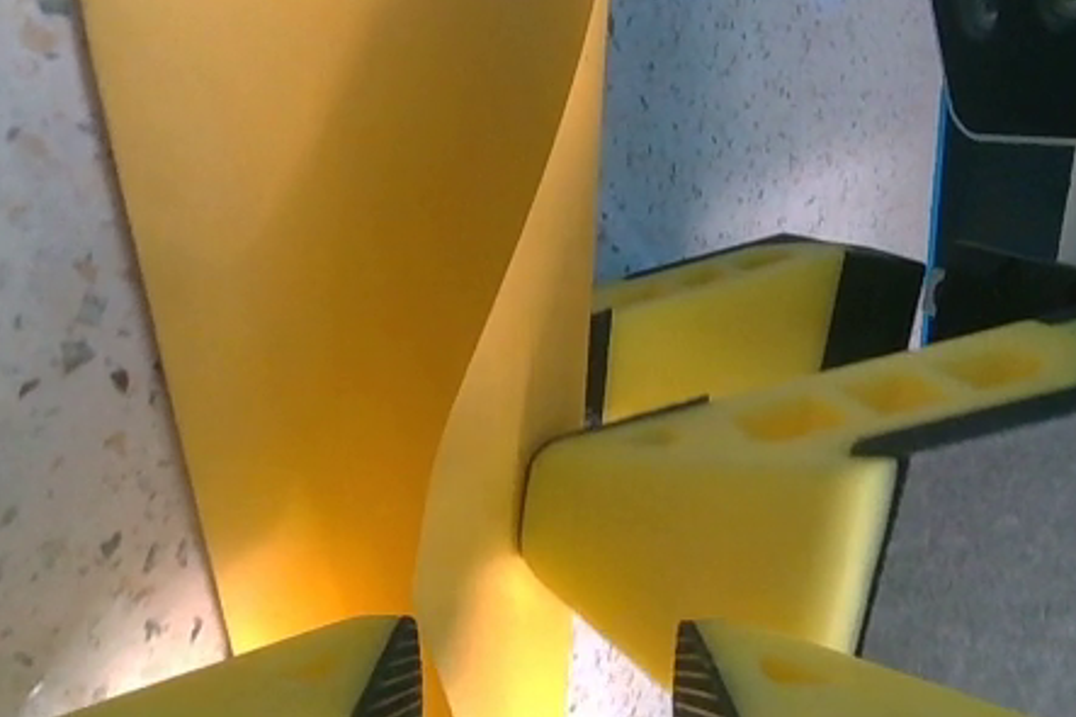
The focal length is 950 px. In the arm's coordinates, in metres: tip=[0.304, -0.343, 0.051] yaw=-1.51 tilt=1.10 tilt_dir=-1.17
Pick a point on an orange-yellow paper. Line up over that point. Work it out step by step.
Orange-yellow paper: at (353, 110)
Where the gripper would land: (279, 584)
Gap right in the picture ≈ 0.013 m
Gap up in the picture ≈ 0.054 m
Picture right, in the arm's axes = (cos(yaw), sin(yaw)) = (cos(-1.51), sin(-1.51)) = (0.061, -0.998)
Picture up, in the arm's axes = (-sin(yaw), cos(yaw)) = (0.998, 0.061)
Move = gap right × picture right + gap up × picture up = 0.013 × (0.061, -0.998) + 0.054 × (0.998, 0.061) = (0.055, -0.010) m
Target = tip + move = (0.304, -0.343) + (0.055, -0.010) = (0.359, -0.353) m
Length of the move = √(0.055² + (-0.010)²) = 0.056 m
Lined up before moving (within 0.02 m)? 0.056 ≥ 0.02, so no
